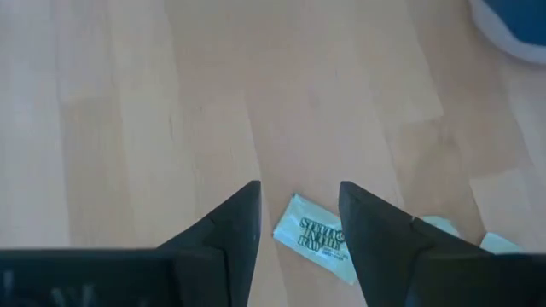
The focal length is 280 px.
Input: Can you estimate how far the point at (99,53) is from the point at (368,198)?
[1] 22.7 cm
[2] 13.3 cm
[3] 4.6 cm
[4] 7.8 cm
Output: [1]
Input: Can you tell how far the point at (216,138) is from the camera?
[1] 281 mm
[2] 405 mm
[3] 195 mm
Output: [3]
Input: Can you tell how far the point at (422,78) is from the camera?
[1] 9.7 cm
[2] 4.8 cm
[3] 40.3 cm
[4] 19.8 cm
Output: [4]
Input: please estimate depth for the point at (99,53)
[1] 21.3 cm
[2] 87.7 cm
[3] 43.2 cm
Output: [1]
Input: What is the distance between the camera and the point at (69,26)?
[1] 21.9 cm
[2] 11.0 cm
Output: [1]
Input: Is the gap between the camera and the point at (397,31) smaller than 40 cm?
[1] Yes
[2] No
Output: [1]
